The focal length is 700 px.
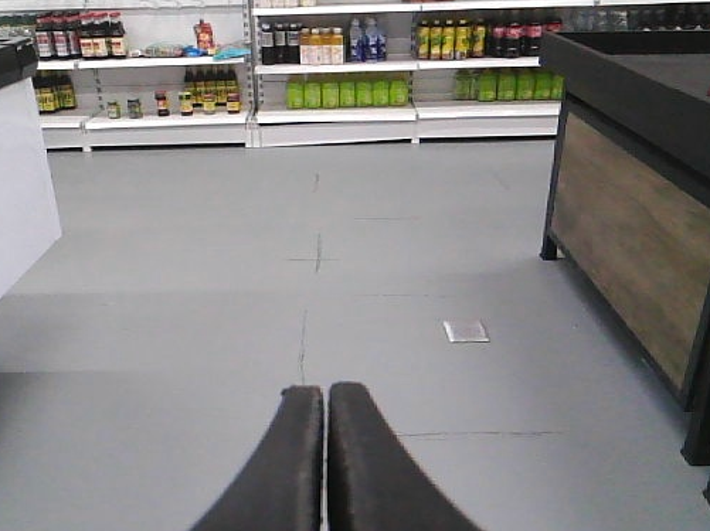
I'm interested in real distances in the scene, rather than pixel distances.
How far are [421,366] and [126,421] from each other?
765 millimetres

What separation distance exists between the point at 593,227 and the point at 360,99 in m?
2.269

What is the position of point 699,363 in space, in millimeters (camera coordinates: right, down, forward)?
(702, 200, 1487)

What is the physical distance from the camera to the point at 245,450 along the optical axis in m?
1.568

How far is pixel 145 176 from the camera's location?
136.03 inches

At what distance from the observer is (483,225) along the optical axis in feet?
9.189

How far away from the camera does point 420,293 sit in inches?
89.50

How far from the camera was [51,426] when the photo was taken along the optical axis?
1.649 meters

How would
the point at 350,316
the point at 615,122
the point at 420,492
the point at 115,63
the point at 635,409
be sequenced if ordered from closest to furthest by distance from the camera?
the point at 420,492 < the point at 635,409 < the point at 615,122 < the point at 350,316 < the point at 115,63

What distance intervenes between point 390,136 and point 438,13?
2.487 feet

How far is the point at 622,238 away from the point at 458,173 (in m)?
1.643

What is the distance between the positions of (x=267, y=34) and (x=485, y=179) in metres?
1.482

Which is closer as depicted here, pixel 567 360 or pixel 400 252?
pixel 567 360

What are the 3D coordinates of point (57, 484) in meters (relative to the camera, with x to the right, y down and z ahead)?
(-0.630, 0.466, 1.469)

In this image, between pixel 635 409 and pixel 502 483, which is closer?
pixel 502 483

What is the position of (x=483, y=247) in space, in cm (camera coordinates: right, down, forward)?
(47.2, -6.8, 261.2)

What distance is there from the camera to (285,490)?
8.3 centimetres

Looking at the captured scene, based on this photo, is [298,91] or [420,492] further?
[298,91]

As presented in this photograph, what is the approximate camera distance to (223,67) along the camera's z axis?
4.063 metres

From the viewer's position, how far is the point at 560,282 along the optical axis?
7.673 feet

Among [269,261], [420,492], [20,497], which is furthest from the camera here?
[269,261]

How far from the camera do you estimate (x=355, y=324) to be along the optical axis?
208.6 cm

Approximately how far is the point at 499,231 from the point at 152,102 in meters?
2.397
